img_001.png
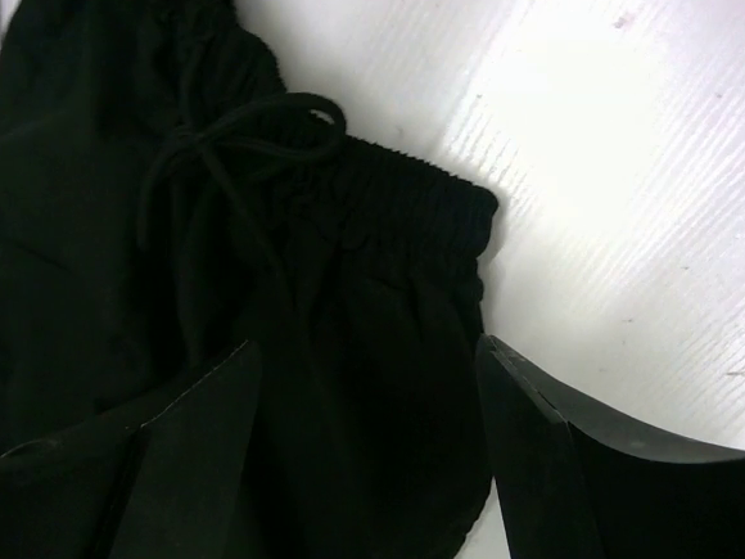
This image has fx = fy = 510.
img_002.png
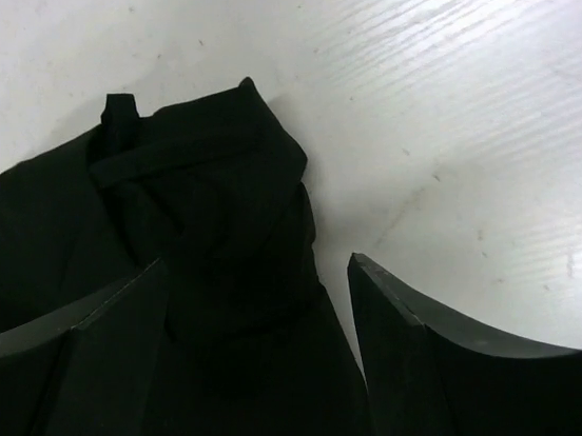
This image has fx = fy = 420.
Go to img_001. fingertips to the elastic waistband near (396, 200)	72 mm.
